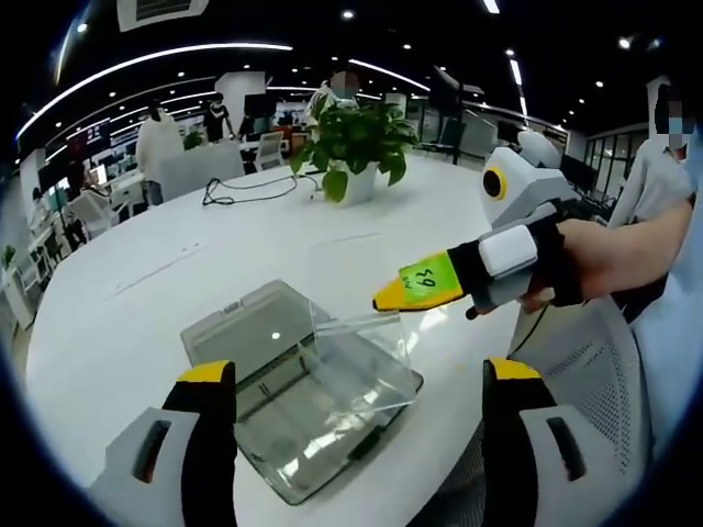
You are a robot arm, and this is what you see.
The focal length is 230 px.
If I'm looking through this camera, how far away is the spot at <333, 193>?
~59.7 cm
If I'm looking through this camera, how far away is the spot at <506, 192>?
~14.8 cm
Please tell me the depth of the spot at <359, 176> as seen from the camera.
~61.1 cm
